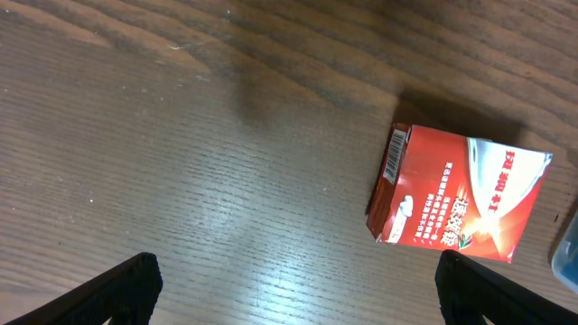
the small red box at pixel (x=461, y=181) left or right of hand	right
